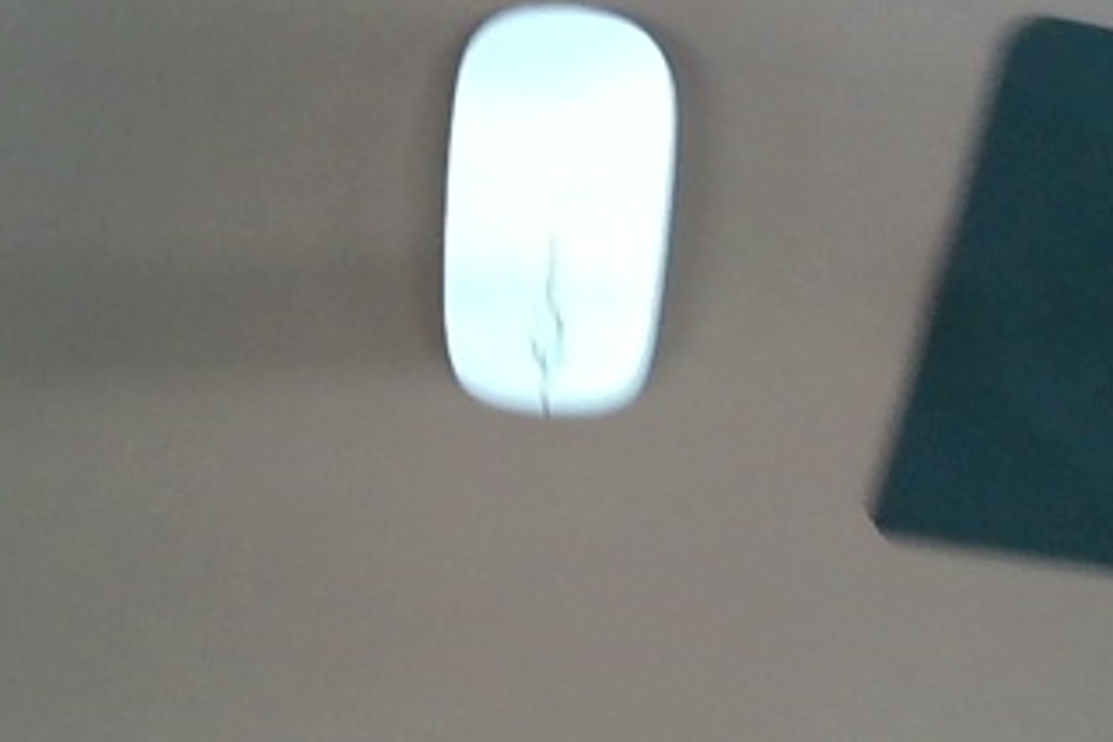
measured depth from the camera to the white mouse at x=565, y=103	14.2 in
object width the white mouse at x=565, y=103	2.4 in
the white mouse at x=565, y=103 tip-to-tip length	4.5 in
